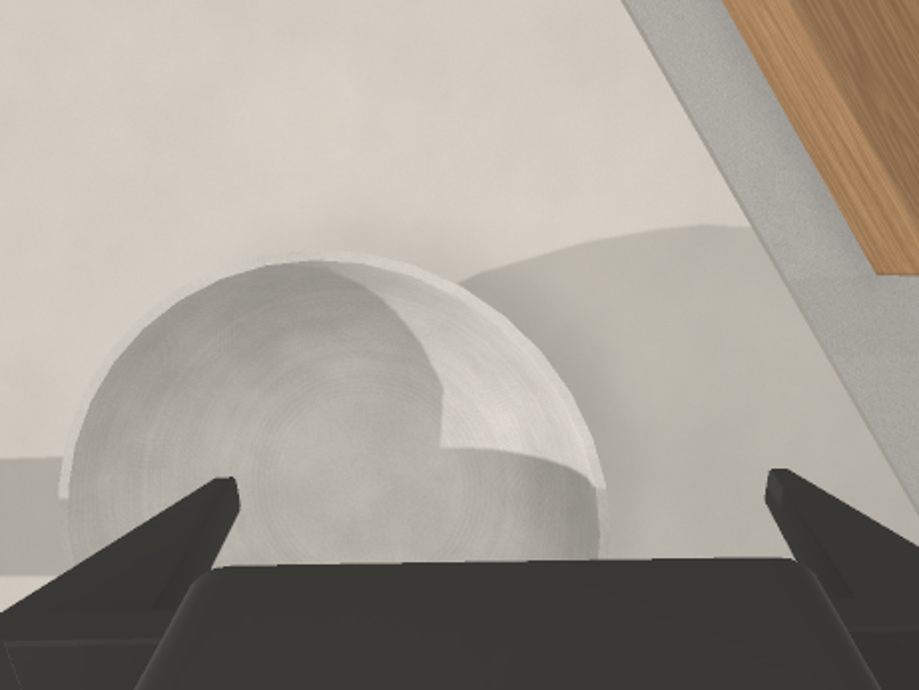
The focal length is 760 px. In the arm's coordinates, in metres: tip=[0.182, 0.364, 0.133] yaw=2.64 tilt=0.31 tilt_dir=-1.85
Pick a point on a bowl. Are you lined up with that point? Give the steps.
Bowl: pixel (335, 421)
Where the gripper would land: (525, 397)
Error right in the picture ≈ -0.068 m
Error up in the picture ≈ -0.012 m
Picture right, in the arm's axes = (cos(yaw), sin(yaw)) = (cos(2.64), sin(2.64)) = (-0.877, 0.481)
Picture up, in the arm's axes = (-sin(yaw), cos(yaw)) = (-0.481, -0.877)
Move = error right × picture right + error up × picture up = -0.068 × (-0.877, 0.481) + (-0.012) × (-0.481, -0.877) = (0.065, -0.022) m
New position = tip + move = (0.182, 0.364) + (0.065, -0.022) = (0.247, 0.342) m
Length of the move = √(0.065² + (-0.022)²) = 0.069 m
Lined up (within 0.02 m)? 0.069 ≥ 0.02, so no
